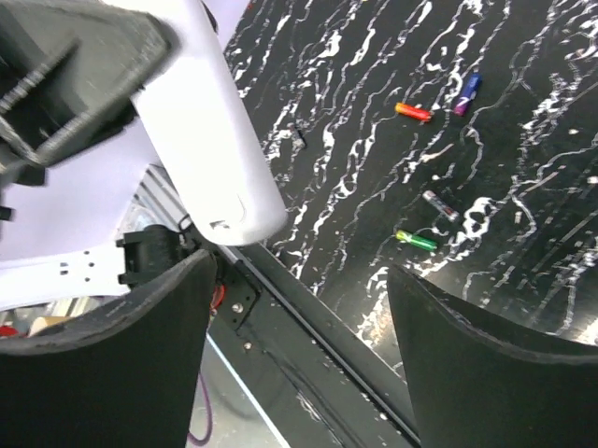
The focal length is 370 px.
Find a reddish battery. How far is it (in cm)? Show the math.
Position in the image: (404, 109)
Opposite edges: (395, 106), (431, 117)
Size in pixels = sqrt((431 - 395)**2 + (117 - 106)**2) = 38 px
Actual size ~ 4.5 cm
Depth = focal length * actual size / size in pixels = 370 * 4.5 / 38 = 43.8 cm
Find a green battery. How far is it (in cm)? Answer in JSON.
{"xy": [414, 240], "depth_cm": 38.9}
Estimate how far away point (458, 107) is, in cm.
38.5
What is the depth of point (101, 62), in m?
0.131
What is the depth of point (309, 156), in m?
0.504
